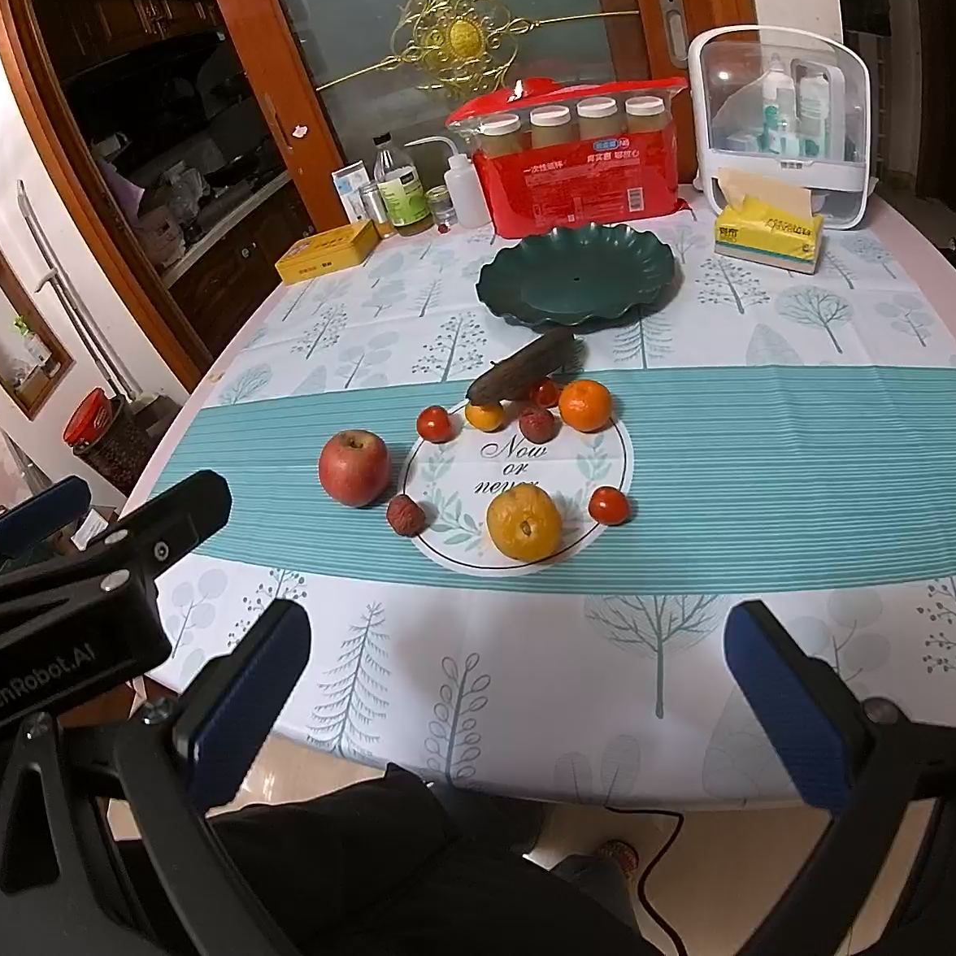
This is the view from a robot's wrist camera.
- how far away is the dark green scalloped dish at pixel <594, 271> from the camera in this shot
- 58.4 cm
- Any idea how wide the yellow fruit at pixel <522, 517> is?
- 5.0 cm
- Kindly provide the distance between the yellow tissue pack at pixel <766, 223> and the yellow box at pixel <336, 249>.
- 68.3 cm
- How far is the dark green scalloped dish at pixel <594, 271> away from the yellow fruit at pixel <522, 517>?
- 38.3 cm
